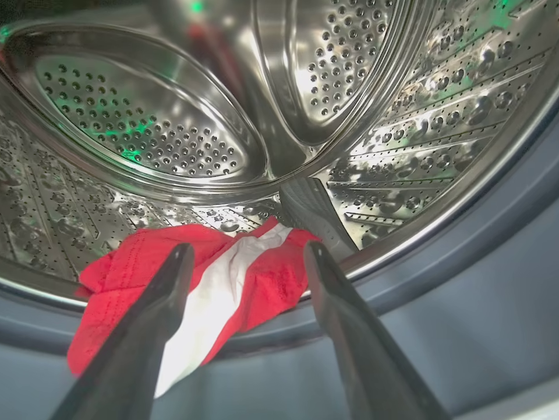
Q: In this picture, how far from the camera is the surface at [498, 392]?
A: Close to 107 mm.
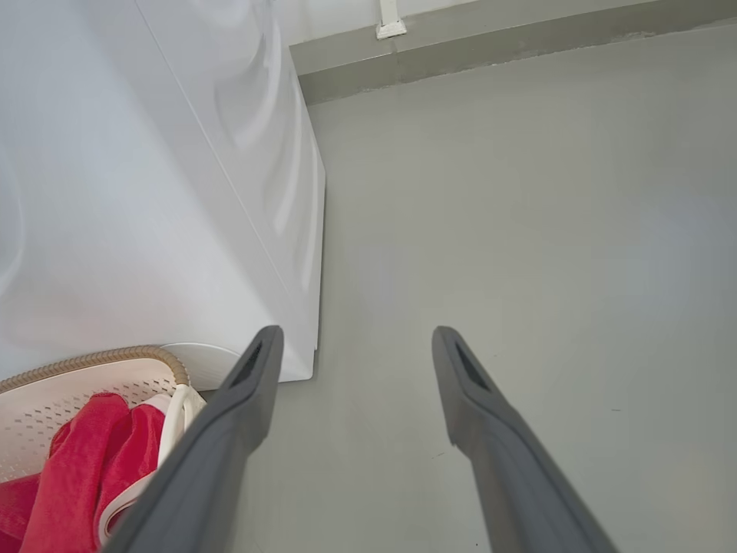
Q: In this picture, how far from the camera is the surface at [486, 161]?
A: Close to 669 mm.
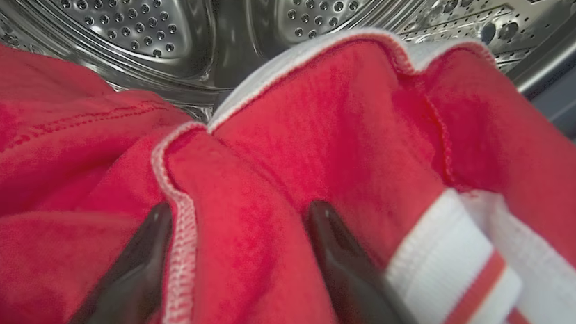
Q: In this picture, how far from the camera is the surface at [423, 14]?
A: Close to 360 mm.
